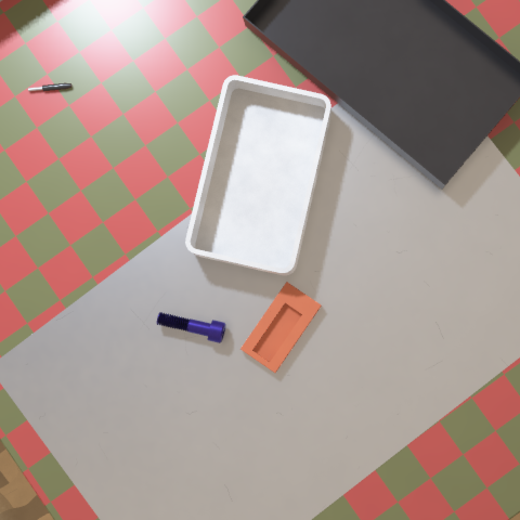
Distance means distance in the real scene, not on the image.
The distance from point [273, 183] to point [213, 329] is 186 millimetres.
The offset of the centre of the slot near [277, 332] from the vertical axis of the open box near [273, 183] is 182 millimetres.
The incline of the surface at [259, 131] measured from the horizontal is 0 deg.
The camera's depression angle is 83 deg.
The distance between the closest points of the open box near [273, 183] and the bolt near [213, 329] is 69 millimetres.
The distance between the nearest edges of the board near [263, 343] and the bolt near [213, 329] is 23 millimetres.
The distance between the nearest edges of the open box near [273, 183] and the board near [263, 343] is 8 millimetres.
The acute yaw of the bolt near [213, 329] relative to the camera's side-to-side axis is 13 deg.
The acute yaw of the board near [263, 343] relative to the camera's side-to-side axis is 55 deg.
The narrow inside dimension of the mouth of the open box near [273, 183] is 116 millimetres.
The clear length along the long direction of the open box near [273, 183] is 201 millimetres.
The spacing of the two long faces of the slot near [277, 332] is 25 millimetres.
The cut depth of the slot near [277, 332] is 7 millimetres.
